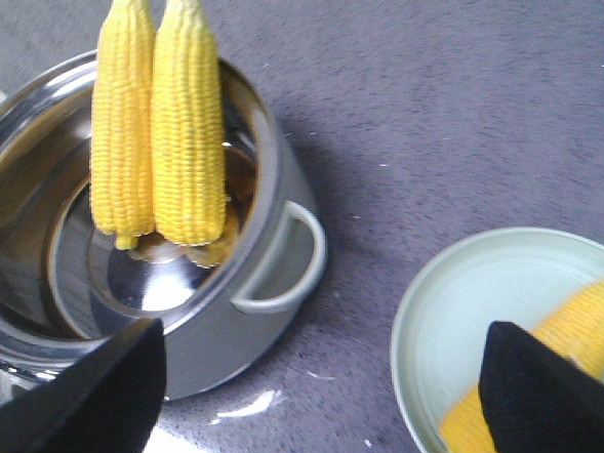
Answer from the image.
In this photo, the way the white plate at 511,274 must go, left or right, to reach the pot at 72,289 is left.
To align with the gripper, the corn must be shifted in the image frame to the right.
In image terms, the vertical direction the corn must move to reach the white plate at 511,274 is down.
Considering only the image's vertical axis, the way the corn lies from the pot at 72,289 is up.
